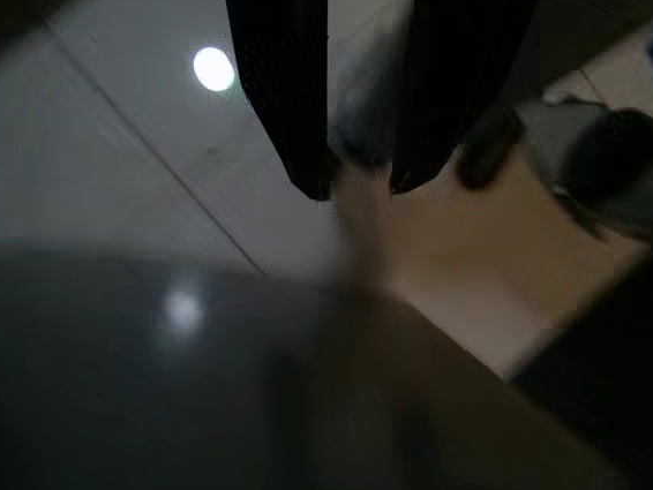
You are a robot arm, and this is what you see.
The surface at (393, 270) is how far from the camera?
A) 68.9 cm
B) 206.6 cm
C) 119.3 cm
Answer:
A
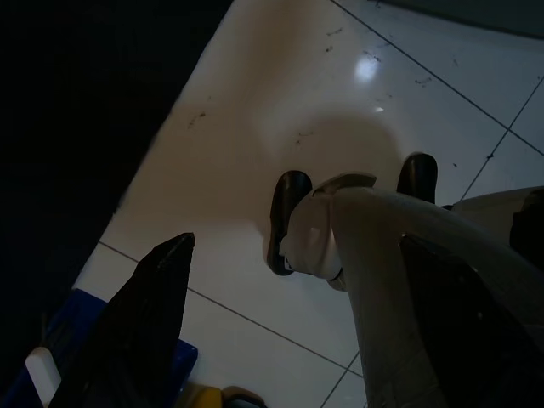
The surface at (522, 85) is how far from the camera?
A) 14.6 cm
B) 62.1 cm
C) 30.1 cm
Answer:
B
